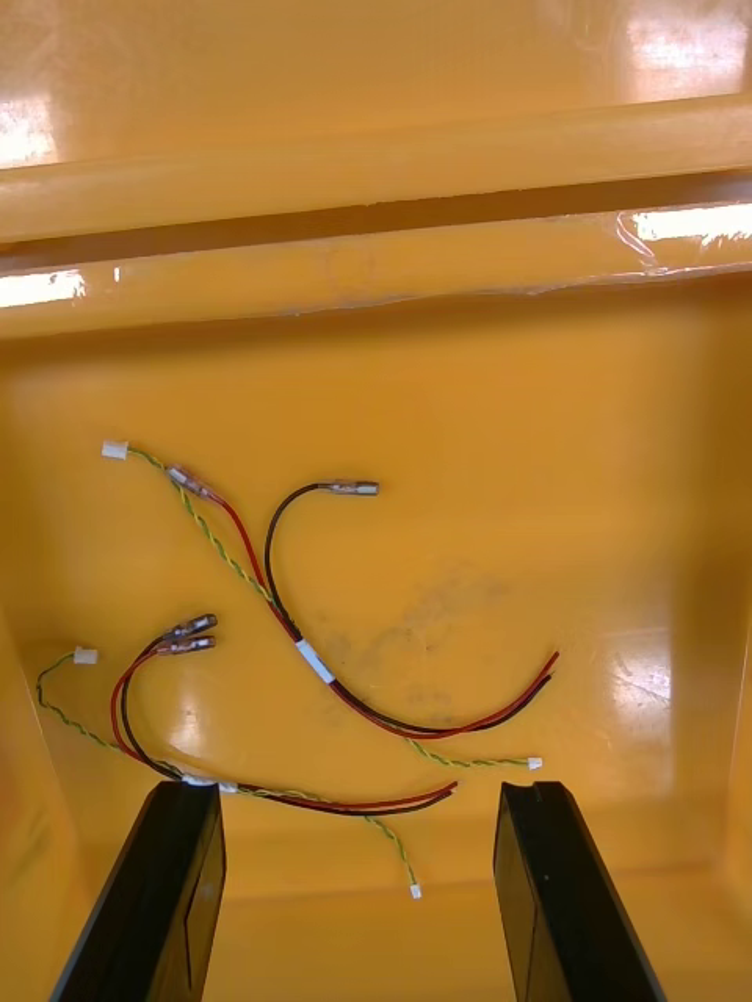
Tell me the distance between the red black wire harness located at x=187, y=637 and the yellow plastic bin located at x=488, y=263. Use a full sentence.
The distance separating the red black wire harness located at x=187, y=637 and the yellow plastic bin located at x=488, y=263 is roughly 7.1 inches.
